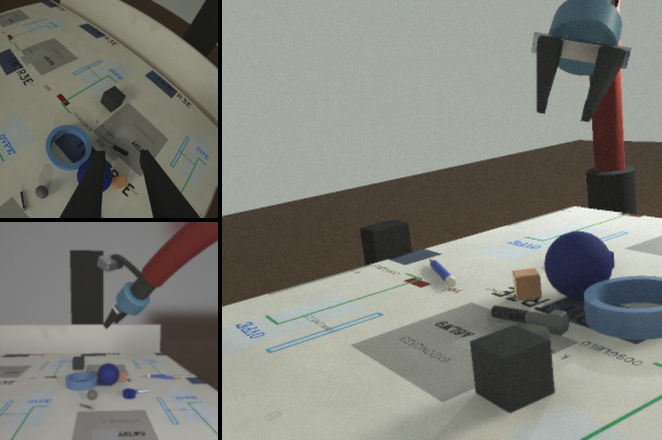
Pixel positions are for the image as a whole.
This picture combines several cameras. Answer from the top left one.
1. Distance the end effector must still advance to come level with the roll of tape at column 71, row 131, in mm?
172 mm ahead.
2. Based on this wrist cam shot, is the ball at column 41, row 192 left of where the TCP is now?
yep
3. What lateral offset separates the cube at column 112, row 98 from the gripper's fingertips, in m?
Approximately 0.011 m to the left.
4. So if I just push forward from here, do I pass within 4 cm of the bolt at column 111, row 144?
nope
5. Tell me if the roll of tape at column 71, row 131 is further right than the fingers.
nope
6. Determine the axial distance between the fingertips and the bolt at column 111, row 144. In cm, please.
Around 16.8 cm to go.
